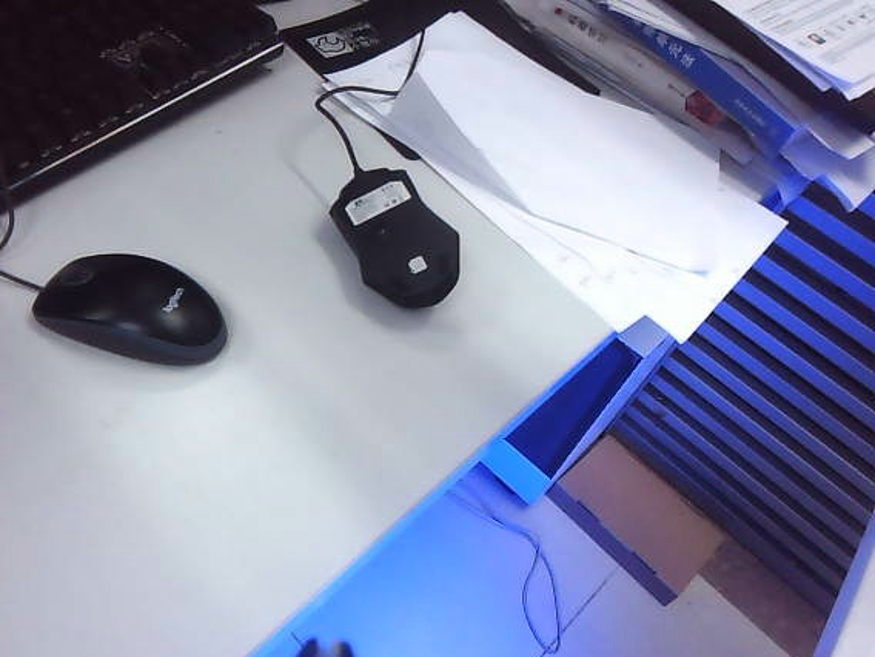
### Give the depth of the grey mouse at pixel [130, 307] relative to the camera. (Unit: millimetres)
Approx. 399 mm.

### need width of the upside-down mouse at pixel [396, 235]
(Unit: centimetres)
Approx. 6.2 cm.

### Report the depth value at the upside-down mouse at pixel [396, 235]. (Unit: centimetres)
Approx. 46.8 cm.

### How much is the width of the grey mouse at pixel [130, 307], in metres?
Approx. 0.061 m.

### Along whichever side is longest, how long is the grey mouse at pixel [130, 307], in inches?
Approx. 4.2 in.

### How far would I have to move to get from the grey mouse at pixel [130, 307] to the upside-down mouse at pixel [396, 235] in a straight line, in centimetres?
Approx. 17.5 cm.

